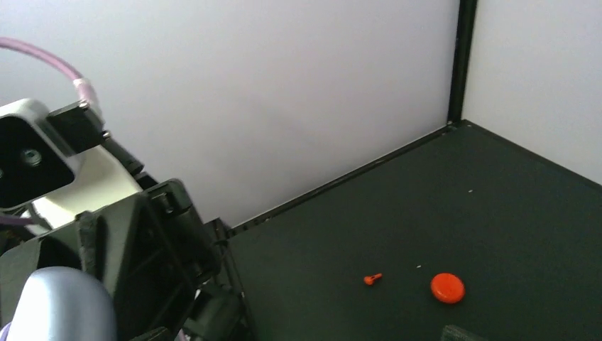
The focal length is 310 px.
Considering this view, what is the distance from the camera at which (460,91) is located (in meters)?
0.838

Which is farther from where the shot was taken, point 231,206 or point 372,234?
point 231,206

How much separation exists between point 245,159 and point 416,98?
0.484 meters

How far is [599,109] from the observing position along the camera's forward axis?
1.897ft

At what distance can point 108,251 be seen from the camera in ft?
0.438

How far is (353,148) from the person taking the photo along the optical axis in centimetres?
82.7

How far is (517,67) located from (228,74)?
0.634m

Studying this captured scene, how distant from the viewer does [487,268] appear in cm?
53.0

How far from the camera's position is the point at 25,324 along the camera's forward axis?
0.291 ft

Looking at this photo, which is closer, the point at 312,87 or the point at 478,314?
the point at 478,314

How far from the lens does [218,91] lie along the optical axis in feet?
1.983

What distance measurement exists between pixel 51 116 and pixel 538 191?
0.783 m

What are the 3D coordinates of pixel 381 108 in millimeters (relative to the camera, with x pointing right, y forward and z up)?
(217, 793, 163)

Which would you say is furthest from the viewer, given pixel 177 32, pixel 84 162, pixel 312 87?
pixel 312 87

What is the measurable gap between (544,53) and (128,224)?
0.800m

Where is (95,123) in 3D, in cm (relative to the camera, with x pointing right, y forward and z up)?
(-10.7, 16.1, 2.6)

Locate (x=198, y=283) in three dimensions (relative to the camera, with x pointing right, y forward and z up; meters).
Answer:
(-0.058, 0.180, -0.066)

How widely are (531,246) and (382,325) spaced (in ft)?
1.003

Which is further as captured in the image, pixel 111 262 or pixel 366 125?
pixel 366 125

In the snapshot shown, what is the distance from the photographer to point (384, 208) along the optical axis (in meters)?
0.681

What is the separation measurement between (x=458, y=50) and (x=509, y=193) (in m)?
0.379

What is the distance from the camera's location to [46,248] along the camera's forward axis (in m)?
0.148

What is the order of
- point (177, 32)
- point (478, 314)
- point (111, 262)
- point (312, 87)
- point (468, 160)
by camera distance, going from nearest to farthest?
point (111, 262) < point (478, 314) < point (177, 32) < point (312, 87) < point (468, 160)
